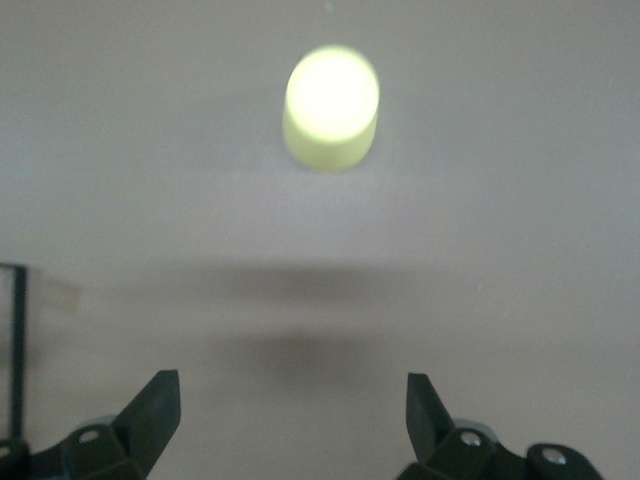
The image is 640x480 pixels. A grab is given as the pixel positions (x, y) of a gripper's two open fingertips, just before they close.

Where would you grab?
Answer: [[272, 111], [386, 120]]

